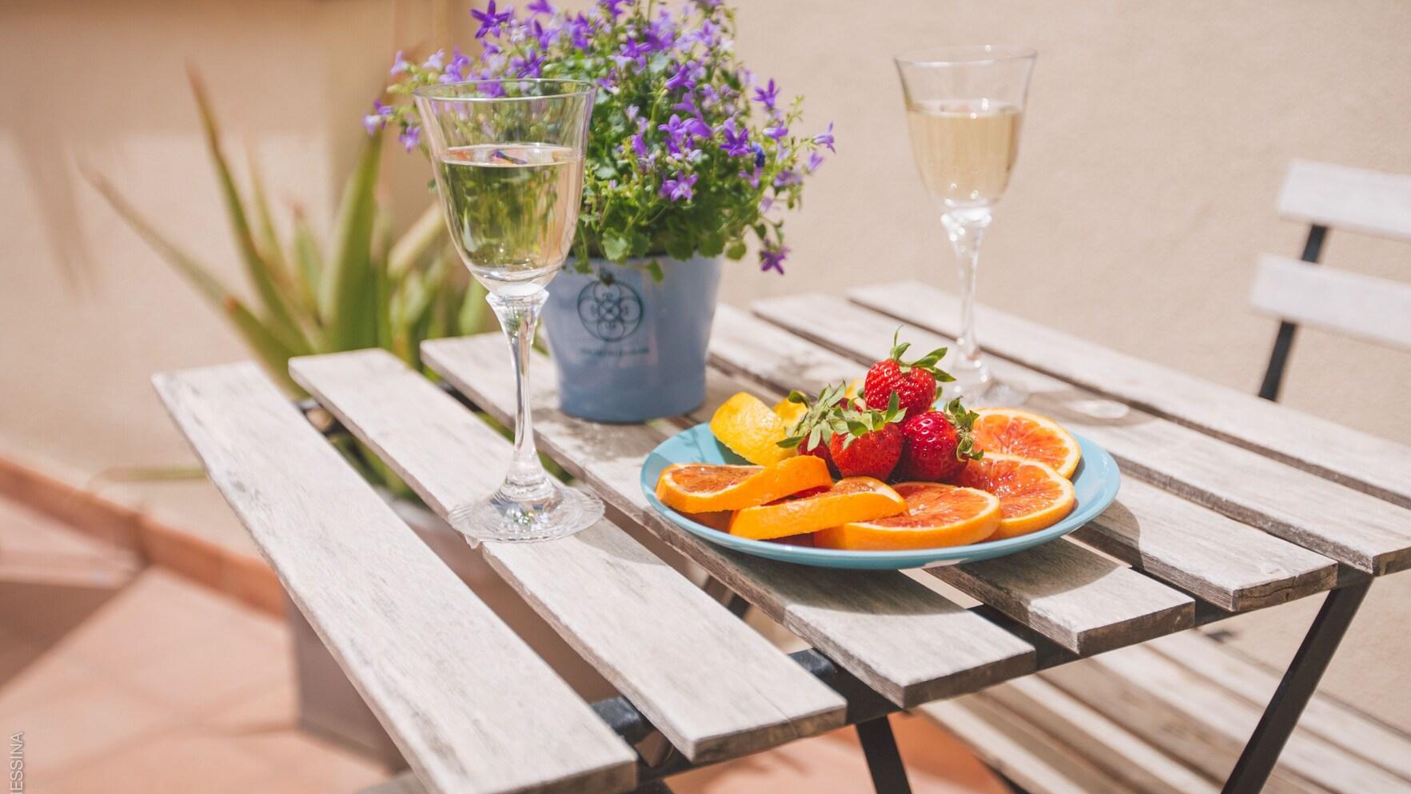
The straight-line distance between the orange wedge located at <921, 520> and the blue flower pot located at <631, 337> is 25.1 cm.
The wine glass located at <515, 255> lies at roughly 97.0 cm from the camera.
As the crow flies, the wine glass located at <515, 255> to the blue ceramic plate located at <705, 448> is 14.2 cm.
distance from the spot at <1075, 684> to the second wine glass located at <967, 169> is roughly 34.2 cm
Along the camera's viewing axis, the orange wedge located at <921, 520> is 91.5 cm out.
The scene depth at the blue ceramic plate located at <705, 448> is 104.1 cm.
The difference in camera distance, the second wine glass located at <967, 169> minus the spot at <463, 710>, is 28.8 cm.
The distance between the camera and the blue flower pot located at <631, 337> comes out to 110.9 cm.
